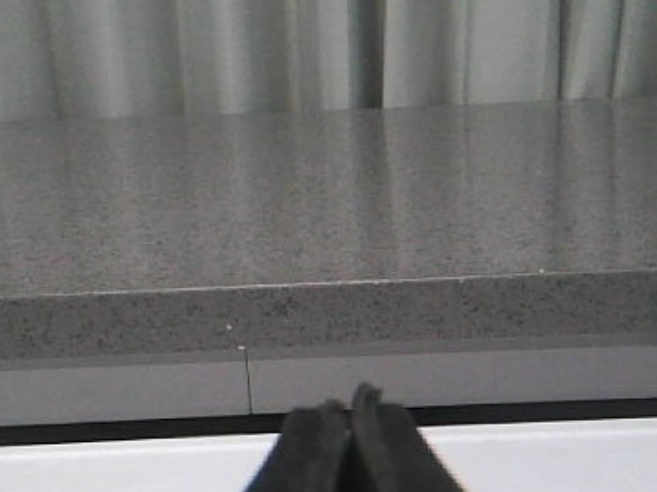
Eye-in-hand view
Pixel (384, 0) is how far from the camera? 43.5 in
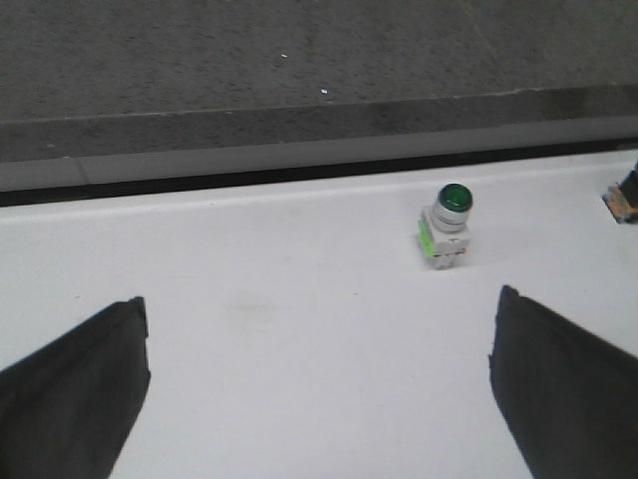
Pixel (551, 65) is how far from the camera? 17.6 in
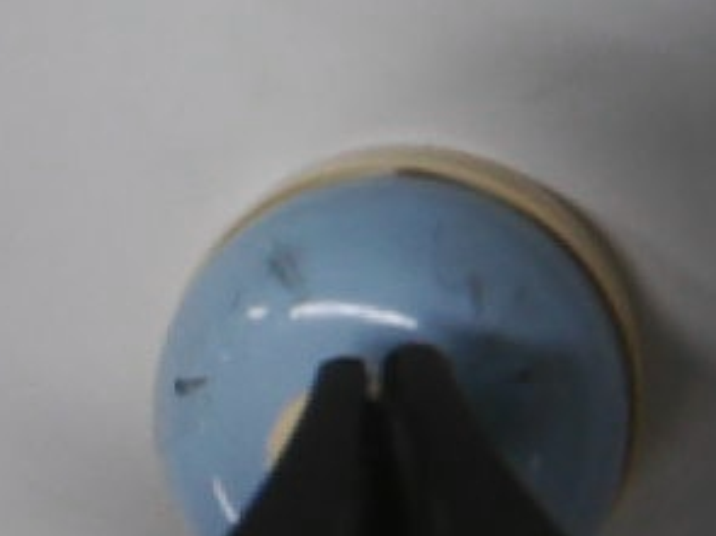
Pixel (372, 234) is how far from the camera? 5.5 in
